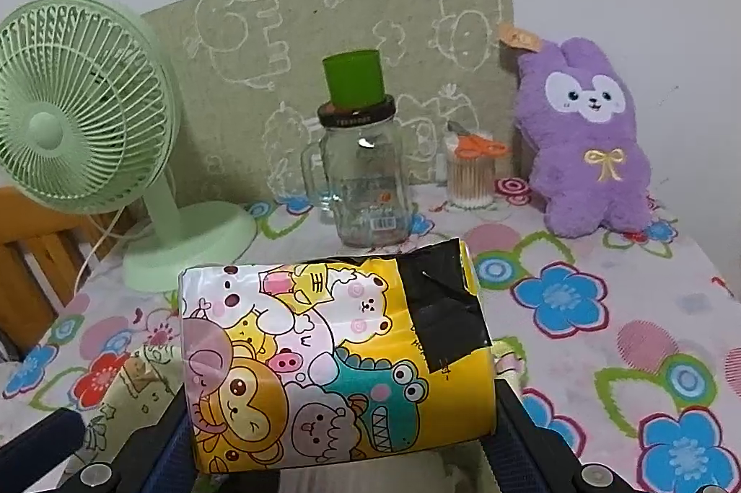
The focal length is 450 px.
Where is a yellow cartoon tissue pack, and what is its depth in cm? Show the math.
Position in the image: (327, 361)
Edge pixels: (185, 374), (489, 341)
Span in the image = √((489 − 185)² + (374 − 341)²) = 306 px
Physical span ≈ 7.2 cm
Depth = focal length × physical span / span in the image = 450 × 7.2 / 306 = 10.6 cm
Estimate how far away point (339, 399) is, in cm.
9.7
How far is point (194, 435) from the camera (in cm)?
9.4
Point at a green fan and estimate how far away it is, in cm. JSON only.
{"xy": [75, 97], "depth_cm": 28.6}
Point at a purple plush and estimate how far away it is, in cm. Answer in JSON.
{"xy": [572, 107], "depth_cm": 37.5}
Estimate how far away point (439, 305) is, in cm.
10.4
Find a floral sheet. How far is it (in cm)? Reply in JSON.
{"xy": [636, 357], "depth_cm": 26.9}
